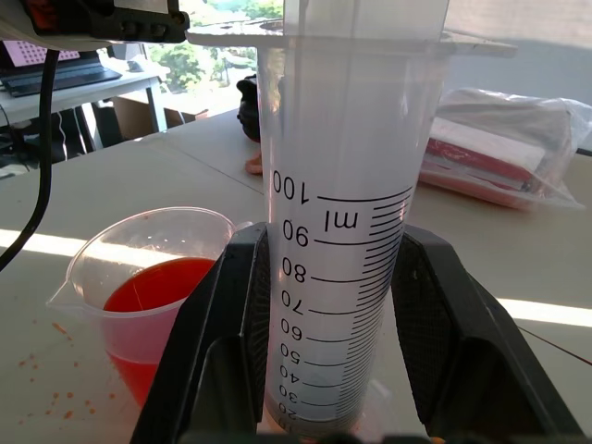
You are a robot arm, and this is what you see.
Q1. Give the depth of the point near 339,232 relative to the camera.
A1. 72 mm

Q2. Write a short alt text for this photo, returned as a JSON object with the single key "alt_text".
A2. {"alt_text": "Black gripper fingers around a translucent plastic tube with upside-down volume markings, above a table scattered with items"}

Q3. What is the depth value of point 434,169?
A3. 424 mm

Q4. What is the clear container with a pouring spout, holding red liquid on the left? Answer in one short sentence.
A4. It is a clear plastic beaker.

Q5. For the log: distance between point 434,169 and point 399,286?
A5. 374 mm

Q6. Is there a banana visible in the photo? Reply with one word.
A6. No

Q7. Tell me the distance between the point near 339,232 and point 185,263.
A7. 188 mm

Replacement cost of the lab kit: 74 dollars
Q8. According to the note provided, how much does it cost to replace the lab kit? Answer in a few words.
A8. 74 dollars

